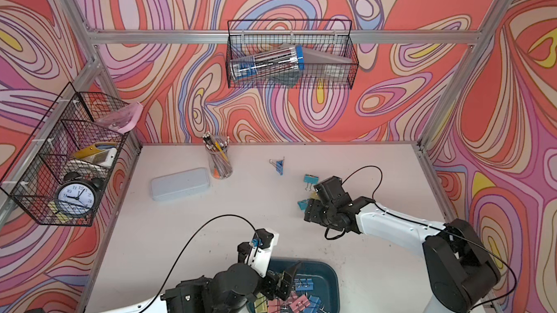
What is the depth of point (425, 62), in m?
1.005
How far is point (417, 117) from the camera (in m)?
1.184
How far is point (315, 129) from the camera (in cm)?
122.0
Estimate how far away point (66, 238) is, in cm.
84.3
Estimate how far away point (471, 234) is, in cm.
50.0
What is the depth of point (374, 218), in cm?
61.6
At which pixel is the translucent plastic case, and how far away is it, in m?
(180, 184), 1.086 m
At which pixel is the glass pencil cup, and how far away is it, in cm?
(220, 159), 105.4 cm
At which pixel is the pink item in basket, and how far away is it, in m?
(122, 119), 0.785 m
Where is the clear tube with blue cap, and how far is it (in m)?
(289, 59), 0.796 m
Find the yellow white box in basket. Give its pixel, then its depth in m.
(103, 153), 0.759 m
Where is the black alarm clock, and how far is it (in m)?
(77, 197), 0.690 m
